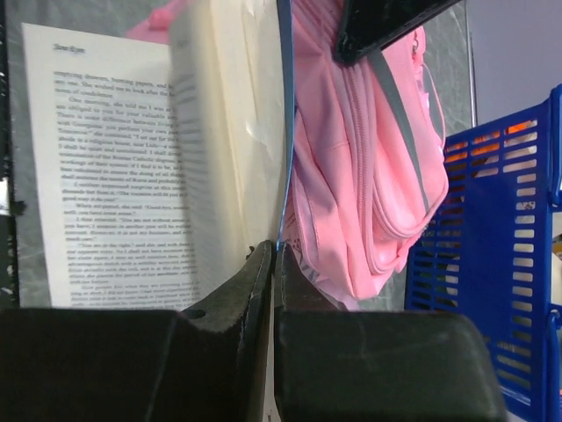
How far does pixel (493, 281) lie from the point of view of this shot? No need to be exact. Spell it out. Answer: forty-one centimetres
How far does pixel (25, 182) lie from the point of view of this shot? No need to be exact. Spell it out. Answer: twenty-seven centimetres
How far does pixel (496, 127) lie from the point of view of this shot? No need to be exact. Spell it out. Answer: forty-four centimetres
